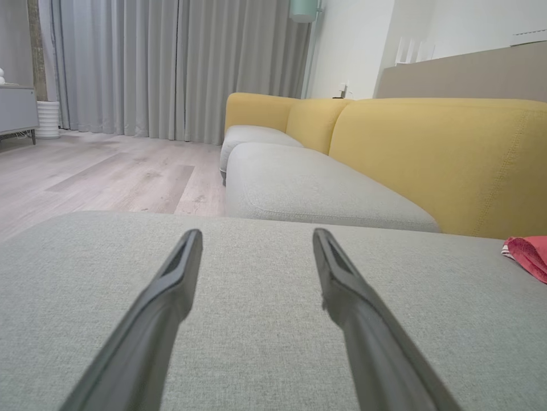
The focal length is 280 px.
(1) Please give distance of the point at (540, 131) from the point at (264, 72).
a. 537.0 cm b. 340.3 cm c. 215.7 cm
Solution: b
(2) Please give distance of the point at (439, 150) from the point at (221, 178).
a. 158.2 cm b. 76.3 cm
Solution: a
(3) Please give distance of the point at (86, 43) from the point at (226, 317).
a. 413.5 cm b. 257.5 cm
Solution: a
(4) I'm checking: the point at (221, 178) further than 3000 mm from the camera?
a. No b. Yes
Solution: a
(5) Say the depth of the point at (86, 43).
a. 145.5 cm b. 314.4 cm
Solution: b
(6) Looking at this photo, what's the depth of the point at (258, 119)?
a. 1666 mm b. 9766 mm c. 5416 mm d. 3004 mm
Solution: d
